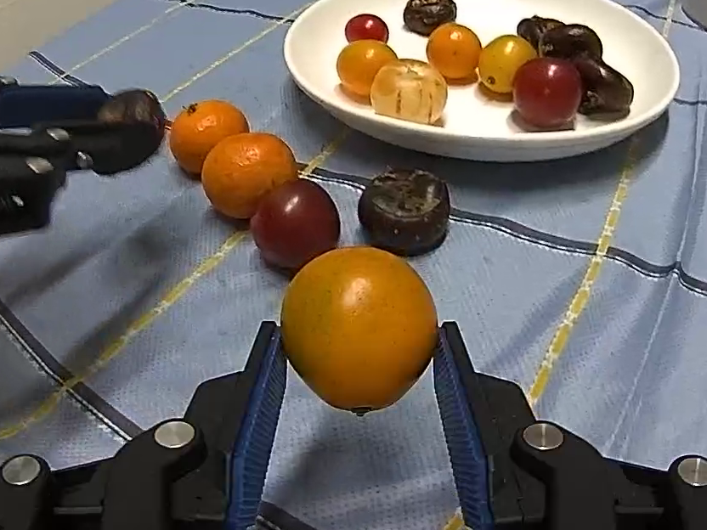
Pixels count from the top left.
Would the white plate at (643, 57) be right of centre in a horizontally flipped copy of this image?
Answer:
no
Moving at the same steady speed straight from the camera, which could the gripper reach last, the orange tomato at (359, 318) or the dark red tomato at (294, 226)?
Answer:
the dark red tomato
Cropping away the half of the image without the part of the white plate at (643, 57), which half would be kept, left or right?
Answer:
right
